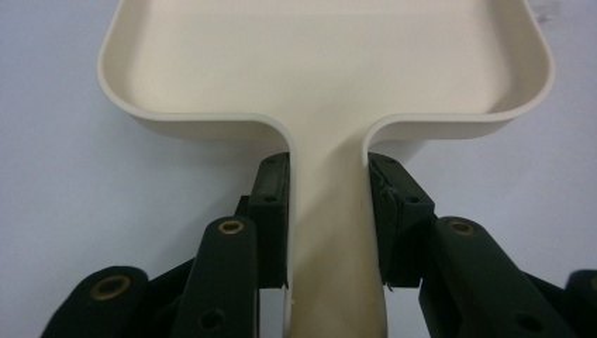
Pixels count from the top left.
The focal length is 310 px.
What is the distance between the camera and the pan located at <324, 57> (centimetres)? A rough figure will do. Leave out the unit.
13
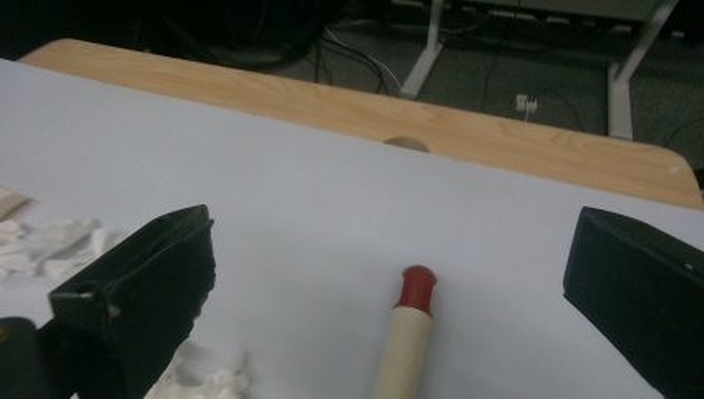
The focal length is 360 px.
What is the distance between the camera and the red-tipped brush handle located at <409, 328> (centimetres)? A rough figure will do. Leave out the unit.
20
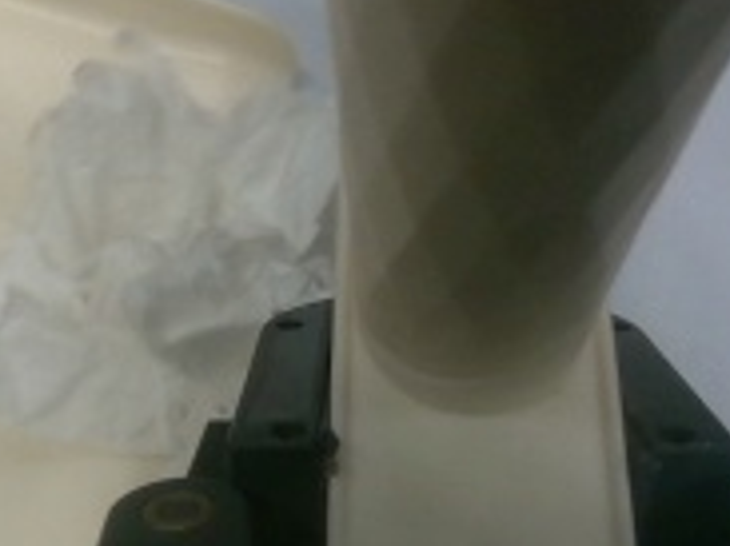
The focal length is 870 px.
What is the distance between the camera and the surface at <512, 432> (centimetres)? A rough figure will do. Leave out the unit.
8
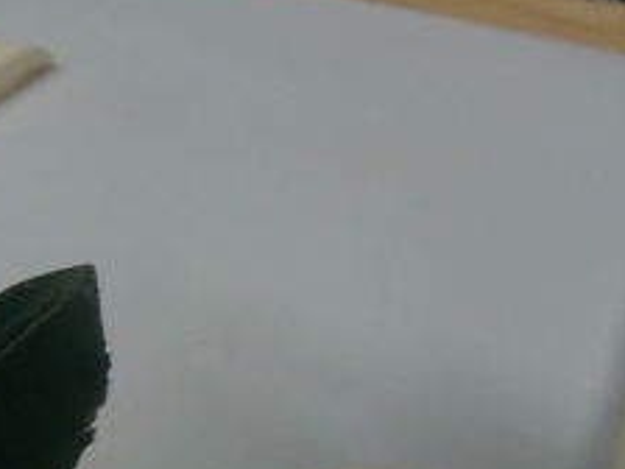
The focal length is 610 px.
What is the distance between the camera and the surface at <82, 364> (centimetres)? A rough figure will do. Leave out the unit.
8
